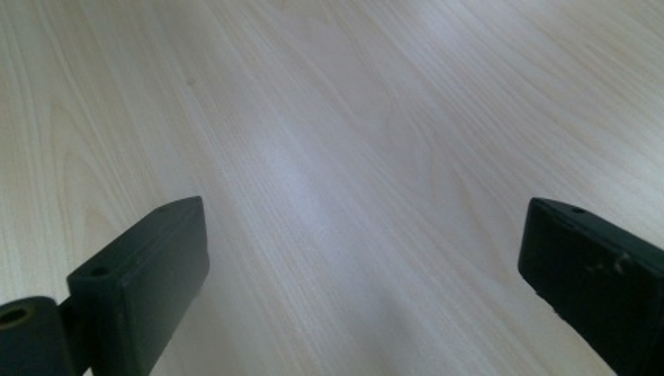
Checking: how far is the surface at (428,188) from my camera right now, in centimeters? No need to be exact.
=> The camera is 20 centimeters from the surface at (428,188).
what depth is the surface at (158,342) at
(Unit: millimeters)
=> The depth is 71 millimeters.
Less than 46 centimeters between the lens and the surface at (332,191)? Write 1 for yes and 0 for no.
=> 1
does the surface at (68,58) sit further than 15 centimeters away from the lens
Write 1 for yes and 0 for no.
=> 1
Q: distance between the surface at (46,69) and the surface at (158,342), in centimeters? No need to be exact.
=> I'd say 24 centimeters.
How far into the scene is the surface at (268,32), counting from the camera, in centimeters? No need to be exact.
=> Maybe 25 centimeters.
